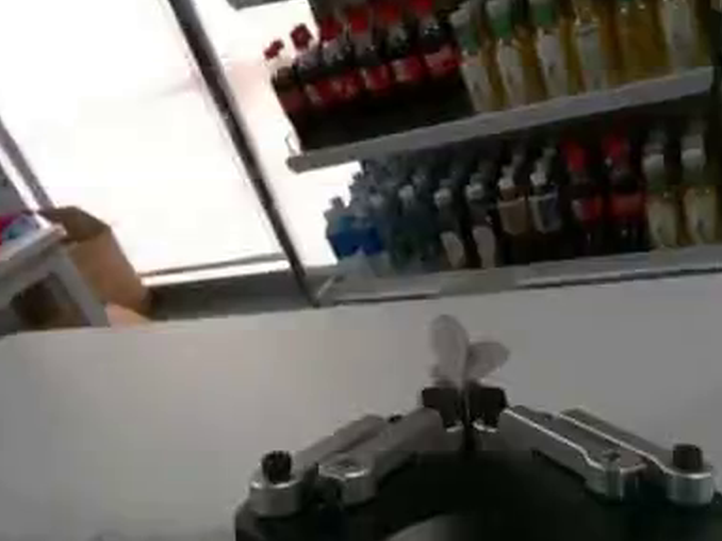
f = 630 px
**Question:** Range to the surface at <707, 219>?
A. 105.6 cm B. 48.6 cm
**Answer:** A

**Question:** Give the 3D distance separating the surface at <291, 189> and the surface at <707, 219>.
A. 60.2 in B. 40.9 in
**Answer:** A

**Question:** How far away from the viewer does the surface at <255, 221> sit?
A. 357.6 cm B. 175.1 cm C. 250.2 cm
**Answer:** C

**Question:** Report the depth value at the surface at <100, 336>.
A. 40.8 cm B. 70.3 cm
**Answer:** B

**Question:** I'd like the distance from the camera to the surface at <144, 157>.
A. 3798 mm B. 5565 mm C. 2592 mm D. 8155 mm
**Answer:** C

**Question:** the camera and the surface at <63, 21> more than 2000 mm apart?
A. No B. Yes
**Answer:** B

